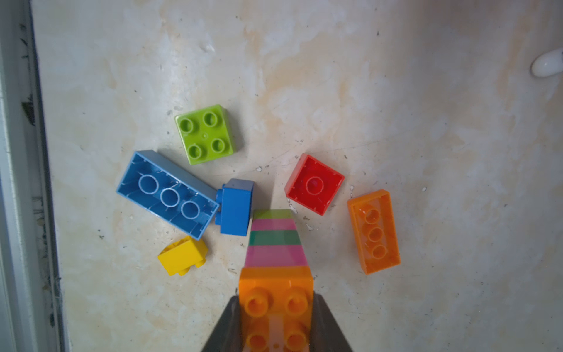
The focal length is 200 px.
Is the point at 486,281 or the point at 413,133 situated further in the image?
the point at 486,281

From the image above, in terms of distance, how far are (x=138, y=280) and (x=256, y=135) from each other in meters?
0.153

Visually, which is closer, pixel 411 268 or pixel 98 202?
pixel 98 202

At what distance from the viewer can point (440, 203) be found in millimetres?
159

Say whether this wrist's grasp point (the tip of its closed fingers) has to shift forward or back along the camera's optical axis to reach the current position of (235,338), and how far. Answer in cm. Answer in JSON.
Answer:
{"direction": "back", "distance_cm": 2.3}

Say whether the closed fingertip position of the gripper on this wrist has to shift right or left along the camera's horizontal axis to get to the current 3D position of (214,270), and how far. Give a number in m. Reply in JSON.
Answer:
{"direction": "left", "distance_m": 0.054}

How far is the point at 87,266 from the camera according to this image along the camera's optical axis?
0.165m

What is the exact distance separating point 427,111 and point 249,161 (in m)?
0.134

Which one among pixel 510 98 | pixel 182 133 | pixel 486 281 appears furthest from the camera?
pixel 486 281

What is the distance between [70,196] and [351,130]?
217mm

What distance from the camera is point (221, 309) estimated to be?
0.178 m

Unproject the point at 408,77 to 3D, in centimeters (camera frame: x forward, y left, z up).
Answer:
(13.7, -9.1, 7.1)

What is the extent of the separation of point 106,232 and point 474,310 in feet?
1.093

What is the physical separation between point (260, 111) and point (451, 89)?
0.136 meters

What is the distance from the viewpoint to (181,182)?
4.93 inches

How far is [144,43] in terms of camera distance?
0.128 metres

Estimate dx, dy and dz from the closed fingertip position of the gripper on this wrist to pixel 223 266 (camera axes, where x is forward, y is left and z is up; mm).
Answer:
(73, 46, -13)

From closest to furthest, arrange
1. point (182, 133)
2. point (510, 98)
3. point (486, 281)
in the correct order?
1. point (182, 133)
2. point (510, 98)
3. point (486, 281)

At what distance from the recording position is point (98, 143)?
14.1 centimetres

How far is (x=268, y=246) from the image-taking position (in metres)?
0.104

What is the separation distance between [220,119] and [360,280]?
168 mm

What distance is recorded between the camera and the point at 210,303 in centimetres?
17.6

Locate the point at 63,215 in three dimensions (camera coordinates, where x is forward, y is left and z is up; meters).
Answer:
(0.154, 0.167, -0.021)

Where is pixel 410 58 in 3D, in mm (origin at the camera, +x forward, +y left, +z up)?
(134, -91, 81)

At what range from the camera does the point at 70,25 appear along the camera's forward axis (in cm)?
12.4

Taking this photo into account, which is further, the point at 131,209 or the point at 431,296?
the point at 431,296

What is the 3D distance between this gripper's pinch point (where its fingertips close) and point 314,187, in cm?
6.7
